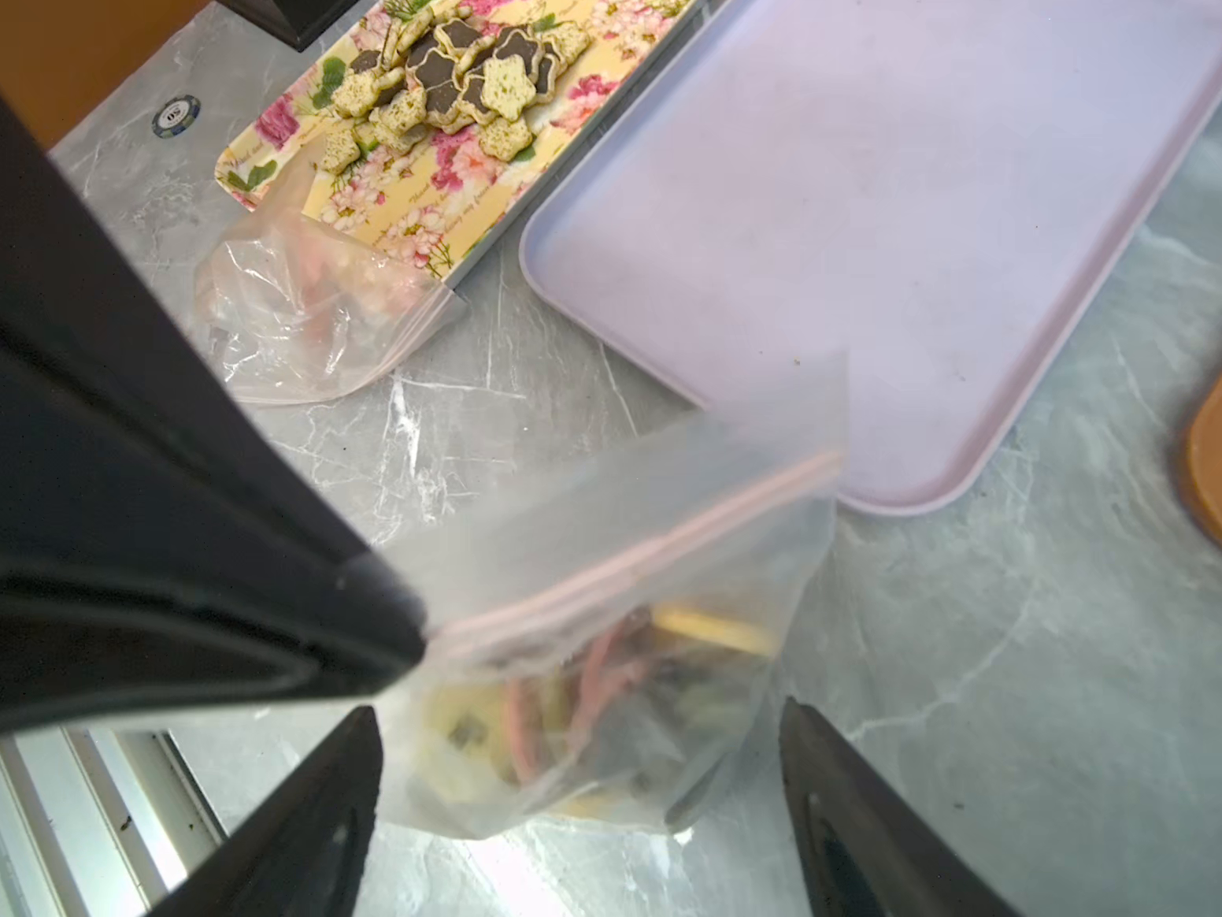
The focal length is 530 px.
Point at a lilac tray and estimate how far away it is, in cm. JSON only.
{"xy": [884, 173], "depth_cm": 25.0}
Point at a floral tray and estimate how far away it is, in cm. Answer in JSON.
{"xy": [422, 202], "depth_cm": 31.0}
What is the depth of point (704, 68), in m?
0.299
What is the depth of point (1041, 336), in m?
0.208
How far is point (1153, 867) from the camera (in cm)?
15.2
